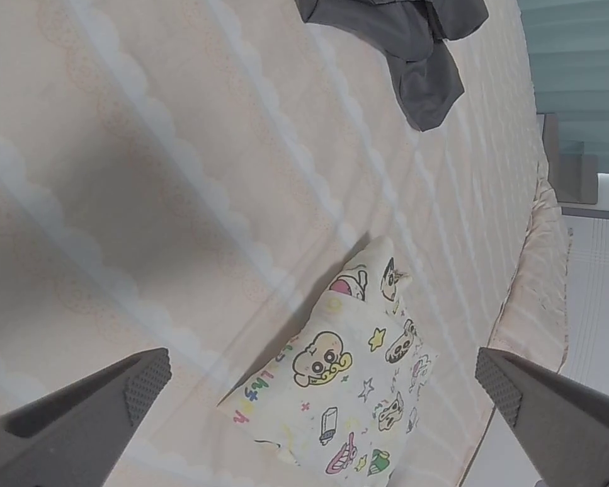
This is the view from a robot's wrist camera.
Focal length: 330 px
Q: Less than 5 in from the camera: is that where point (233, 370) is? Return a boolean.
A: False
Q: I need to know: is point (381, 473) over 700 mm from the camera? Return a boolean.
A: False
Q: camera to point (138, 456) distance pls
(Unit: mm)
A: It's 187 mm away.
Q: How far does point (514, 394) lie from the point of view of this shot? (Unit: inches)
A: About 2.9 in.
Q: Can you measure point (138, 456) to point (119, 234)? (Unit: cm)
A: 14.9 cm
